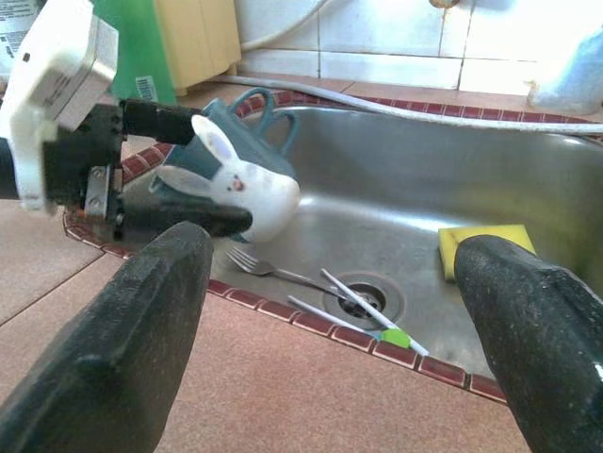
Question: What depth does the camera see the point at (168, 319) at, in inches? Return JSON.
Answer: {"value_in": 3}

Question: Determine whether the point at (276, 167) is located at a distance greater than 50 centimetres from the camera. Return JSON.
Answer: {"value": false}

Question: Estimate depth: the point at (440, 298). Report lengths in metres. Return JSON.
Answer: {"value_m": 0.41}

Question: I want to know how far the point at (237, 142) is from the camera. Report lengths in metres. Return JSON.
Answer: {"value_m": 0.27}

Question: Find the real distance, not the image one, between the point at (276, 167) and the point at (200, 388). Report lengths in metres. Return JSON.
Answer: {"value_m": 0.18}

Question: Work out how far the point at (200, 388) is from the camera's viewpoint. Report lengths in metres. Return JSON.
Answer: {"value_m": 0.16}

